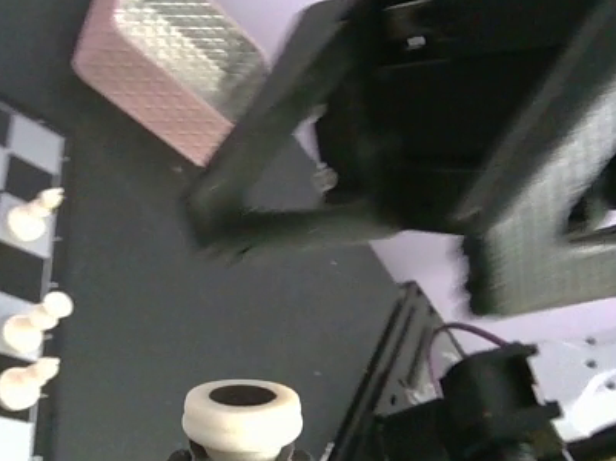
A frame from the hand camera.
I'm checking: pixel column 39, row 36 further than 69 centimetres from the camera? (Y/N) N
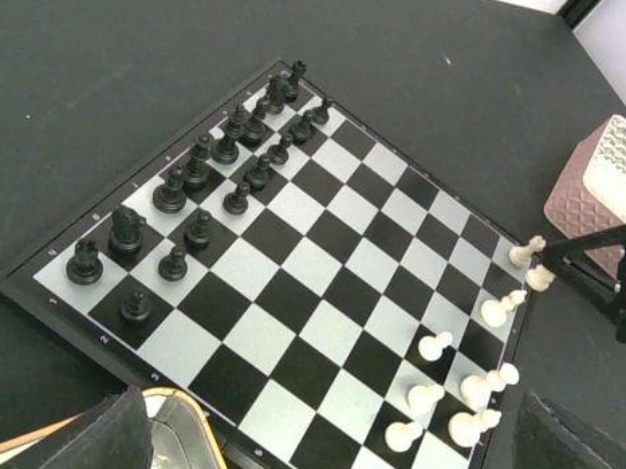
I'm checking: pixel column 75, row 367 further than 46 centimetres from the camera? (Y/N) N
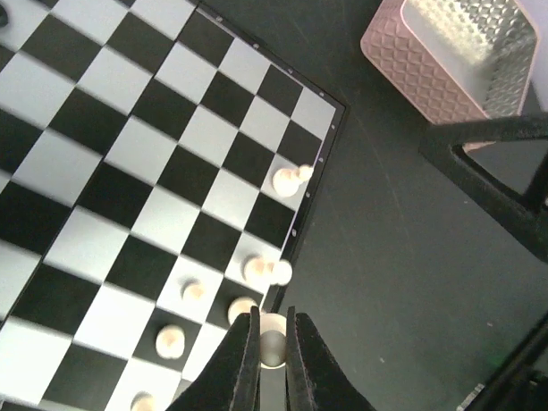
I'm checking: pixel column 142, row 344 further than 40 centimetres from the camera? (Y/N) N
